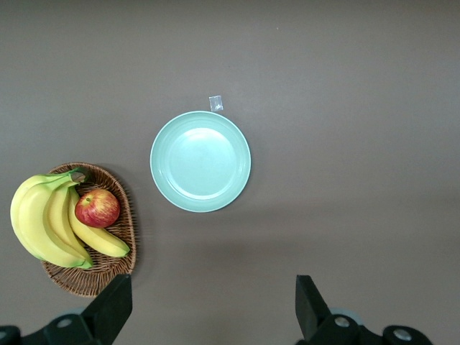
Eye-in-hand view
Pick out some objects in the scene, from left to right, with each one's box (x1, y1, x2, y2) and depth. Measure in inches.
- yellow banana: [10, 170, 74, 259]; 19.2 in
- yellow banana: [18, 173, 88, 268]; 18.8 in
- brown wicker basket: [42, 162, 137, 298]; 23.1 in
- yellow banana: [47, 182, 93, 268]; 20.2 in
- yellow banana: [68, 187, 130, 257]; 21.4 in
- red apple: [75, 188, 120, 228]; 20.3 in
- turquoise plate: [150, 111, 251, 212]; 22.0 in
- clear tape piece: [209, 96, 223, 112]; 21.9 in

